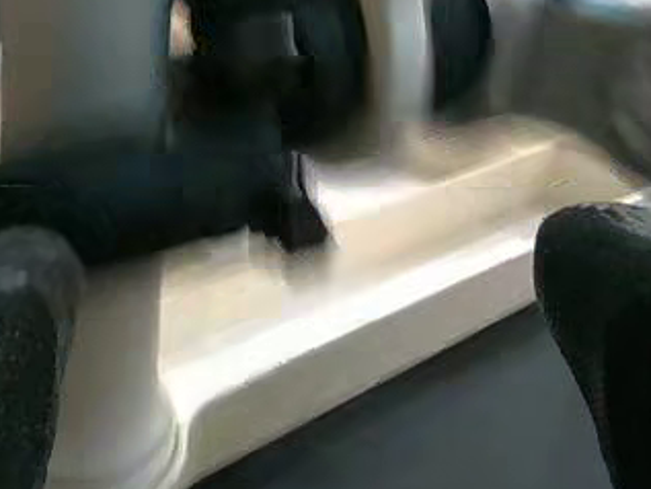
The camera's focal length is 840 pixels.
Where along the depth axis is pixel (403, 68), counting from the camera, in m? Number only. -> 0.18
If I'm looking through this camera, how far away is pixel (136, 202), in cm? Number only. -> 15
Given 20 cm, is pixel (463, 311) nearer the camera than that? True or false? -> false
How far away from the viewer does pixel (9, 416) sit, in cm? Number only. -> 7
